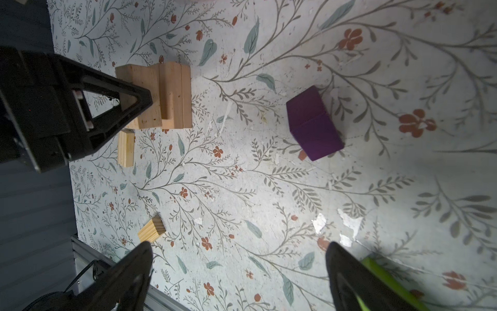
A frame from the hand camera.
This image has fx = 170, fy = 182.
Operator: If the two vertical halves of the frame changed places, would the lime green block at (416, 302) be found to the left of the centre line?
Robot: Yes
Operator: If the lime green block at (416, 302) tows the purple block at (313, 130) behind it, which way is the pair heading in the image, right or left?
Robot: Right
